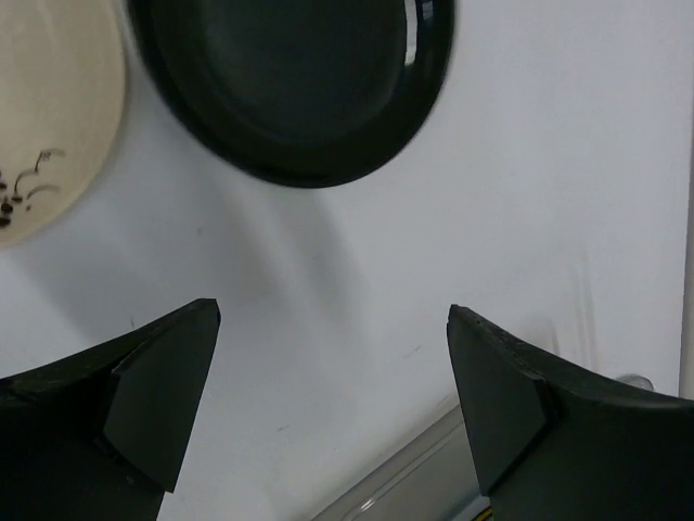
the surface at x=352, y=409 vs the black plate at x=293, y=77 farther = The surface at x=352, y=409
